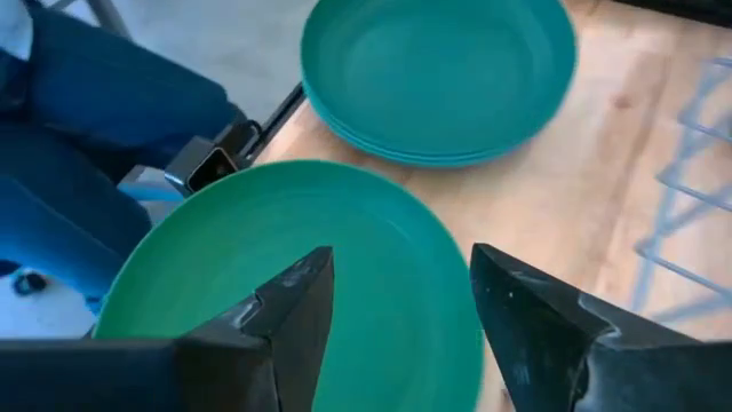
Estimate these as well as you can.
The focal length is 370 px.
The spot at (453, 245) is how far from the camera?
(1) 27.4 centimetres (2) 18.1 centimetres (3) 12.0 centimetres (4) 8.0 centimetres
(1)
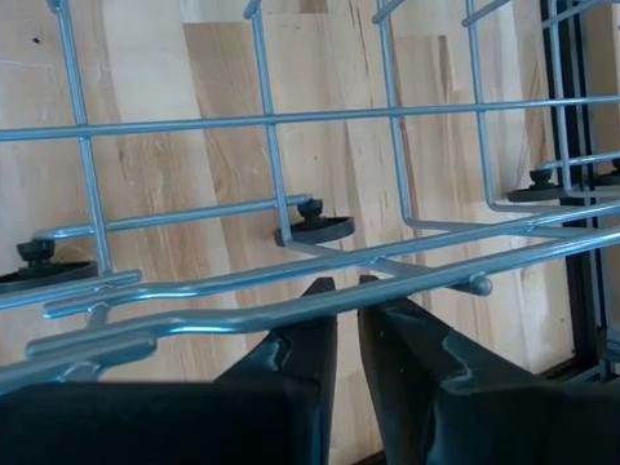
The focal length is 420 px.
The spot at (528, 20) is how far from the camera?
(1) 31.0 centimetres (2) 18.7 centimetres
(1)
